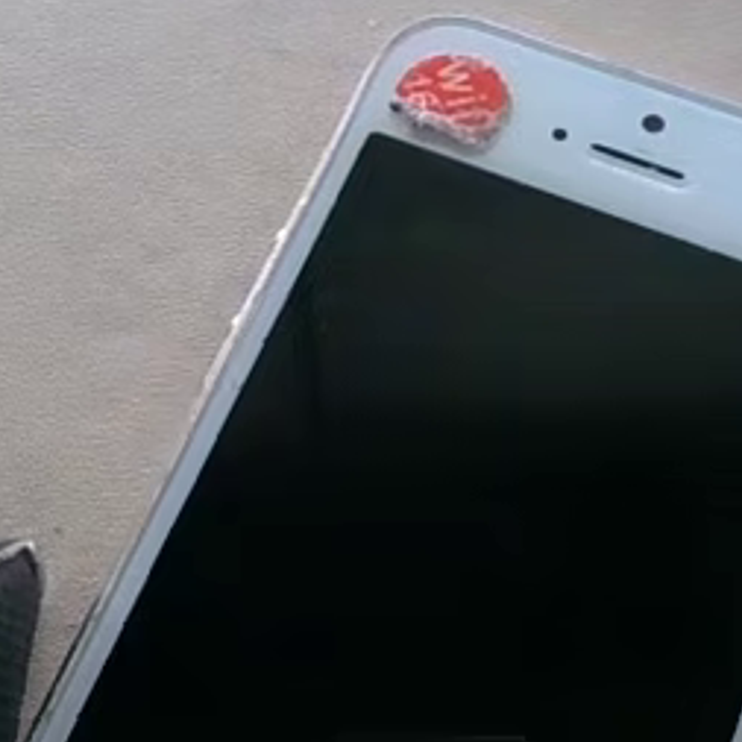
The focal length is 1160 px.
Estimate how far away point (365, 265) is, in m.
0.115
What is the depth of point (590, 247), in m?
0.115
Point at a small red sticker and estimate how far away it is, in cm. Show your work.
Pixel: (453, 92)
Endpoints: (407, 74), (507, 116)
Apparent span = sqrt((507 - 407)^2 + (116 - 74)^2) = 108 px
True span: about 1.1 cm
Distance = focal length * true span / apparent span = 1160 * 1.1 / 108 = 11.8 cm
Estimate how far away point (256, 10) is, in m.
0.135
